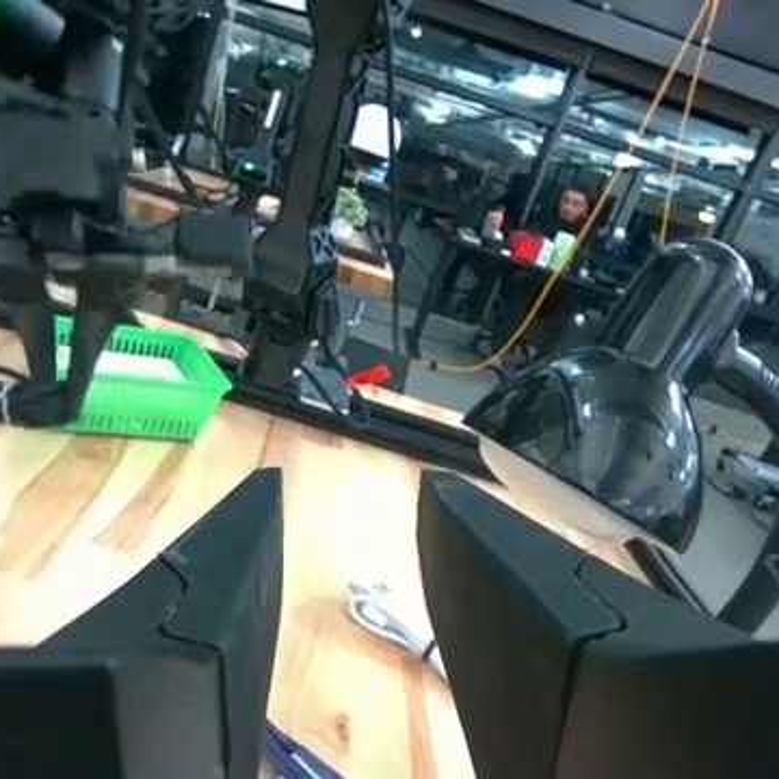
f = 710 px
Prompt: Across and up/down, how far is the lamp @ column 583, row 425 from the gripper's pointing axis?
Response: right by 13.3 cm; down by 8.8 cm

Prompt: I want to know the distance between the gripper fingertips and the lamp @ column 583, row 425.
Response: 27.9 cm

